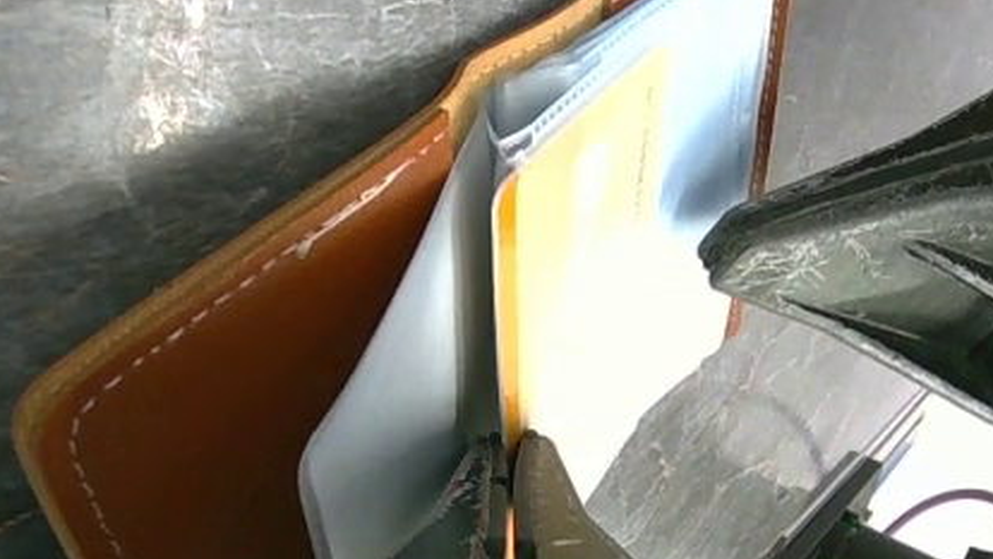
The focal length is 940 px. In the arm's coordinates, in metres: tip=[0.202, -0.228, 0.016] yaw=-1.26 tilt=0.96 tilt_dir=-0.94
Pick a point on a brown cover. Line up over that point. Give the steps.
Brown cover: pixel (159, 442)
Spot straight below the gripper: (450, 433)
Offset right in the picture: about -0.051 m
Offset up in the picture: about 0.036 m
Picture right, in the arm's axes = (cos(yaw), sin(yaw)) = (cos(-1.26), sin(-1.26)) = (0.306, -0.952)
Picture up, in the arm's axes = (-sin(yaw), cos(yaw)) = (0.952, 0.306)
Move = offset right * picture right + offset up * picture up = -0.051 * (0.306, -0.952) + 0.036 * (0.952, 0.306) = (0.019, 0.060) m
Goal = tip + move = (0.202, -0.228) + (0.019, 0.060) = (0.221, -0.168) m
Length of the move = sqrt(0.019^2 + 0.060^2) = 0.063 m
Already lined up (within 0.02 m)? 0.063 >= 0.02, so no
